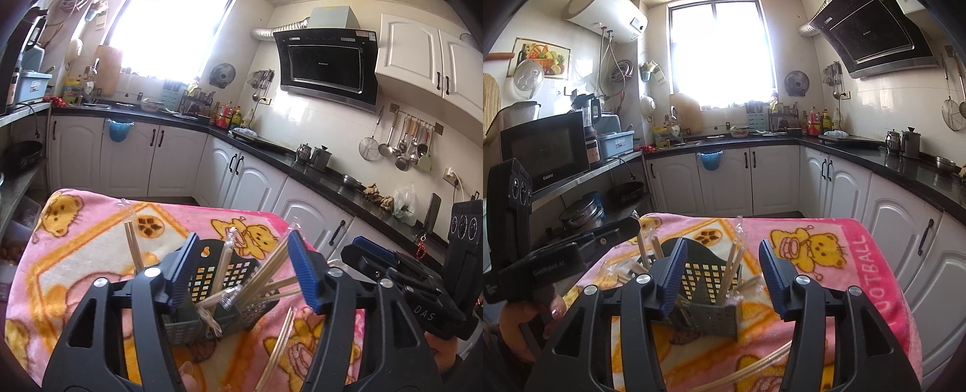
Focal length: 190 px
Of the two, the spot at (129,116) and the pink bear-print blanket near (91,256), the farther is the spot at (129,116).
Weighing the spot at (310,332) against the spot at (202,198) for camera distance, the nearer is the spot at (310,332).
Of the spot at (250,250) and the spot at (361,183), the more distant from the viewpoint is the spot at (361,183).
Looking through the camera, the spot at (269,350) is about 22.3 cm away.
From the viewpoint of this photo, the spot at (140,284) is 6.4 cm away.
